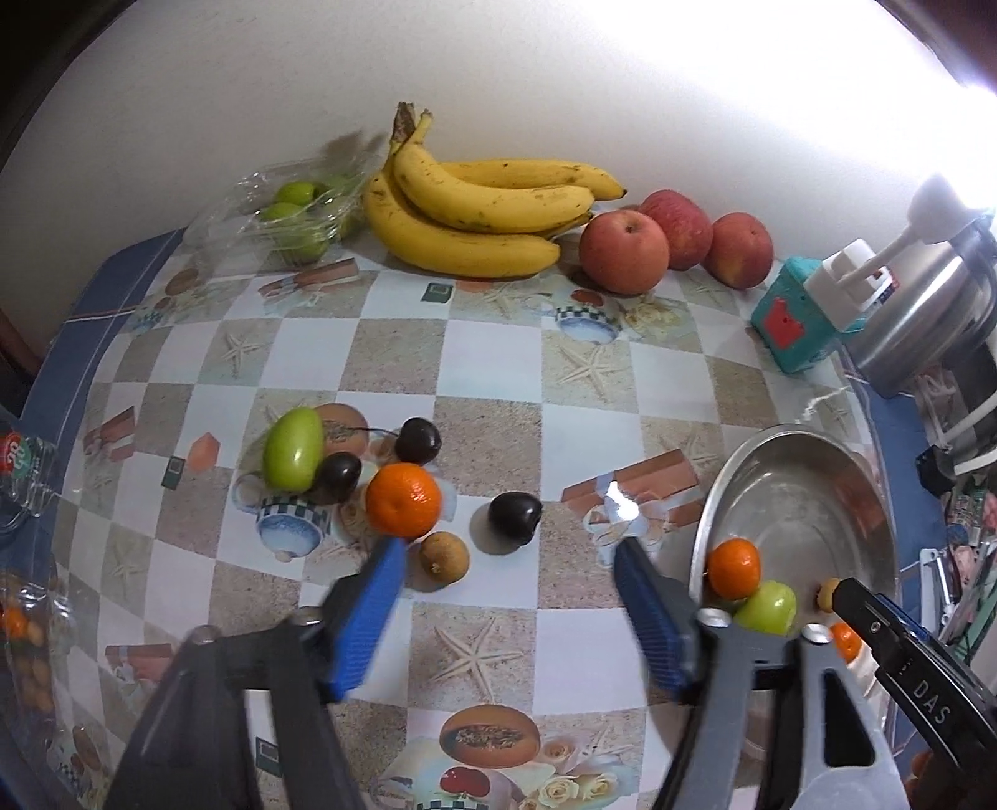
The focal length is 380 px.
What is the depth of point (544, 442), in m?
0.230
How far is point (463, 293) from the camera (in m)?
0.276
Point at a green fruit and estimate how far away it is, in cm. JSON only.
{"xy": [296, 440], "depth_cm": 18.9}
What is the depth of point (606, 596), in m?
0.197
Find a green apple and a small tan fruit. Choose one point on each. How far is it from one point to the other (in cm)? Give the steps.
Green apple: pixel (299, 192), depth: about 29.2 cm
Small tan fruit: pixel (444, 558), depth: about 17.8 cm
Gap in the image plane: about 36.0 cm
Depth gap = 29.2 - 17.8 = 11.4 cm
Distance = sqrt(gap in the image plane^2 + depth gap^2) = sqrt(36.0^2 + 11.4^2) = 37.8 cm
